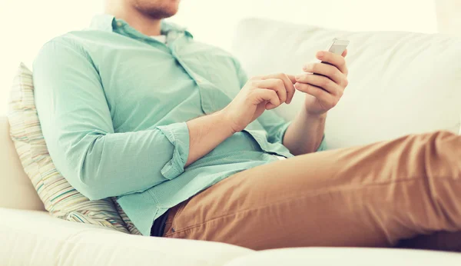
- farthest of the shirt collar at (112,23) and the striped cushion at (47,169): shirt collar
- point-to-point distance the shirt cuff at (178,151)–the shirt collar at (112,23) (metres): 0.40
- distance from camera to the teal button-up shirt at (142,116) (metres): 1.28
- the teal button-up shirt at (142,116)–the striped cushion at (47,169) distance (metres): 0.20
